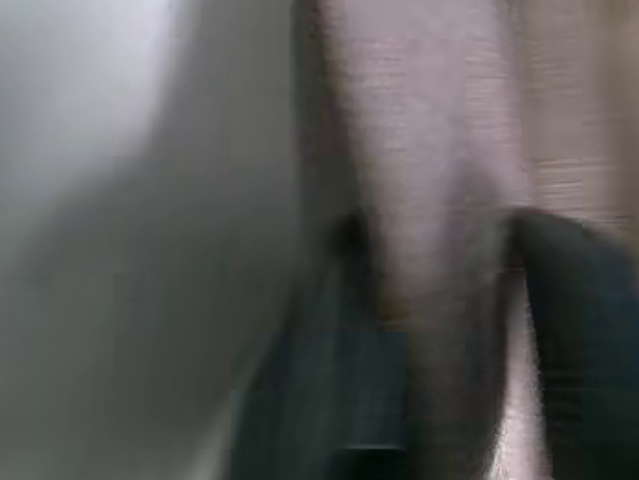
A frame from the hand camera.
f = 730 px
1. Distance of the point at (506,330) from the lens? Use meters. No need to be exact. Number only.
0.09
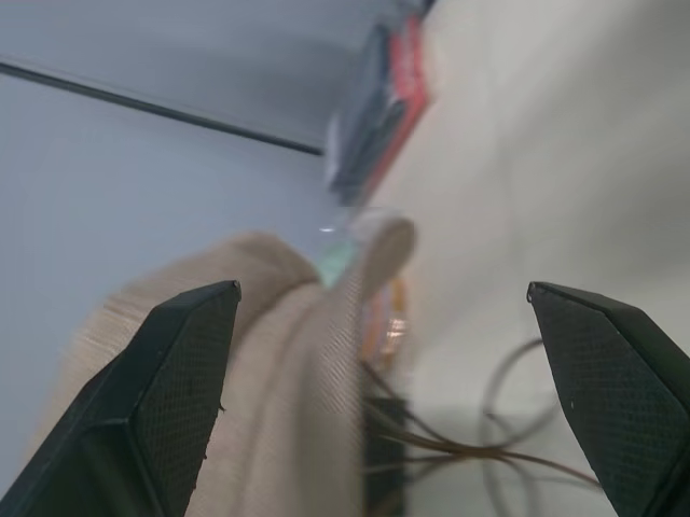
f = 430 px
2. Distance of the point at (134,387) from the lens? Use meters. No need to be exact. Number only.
0.06
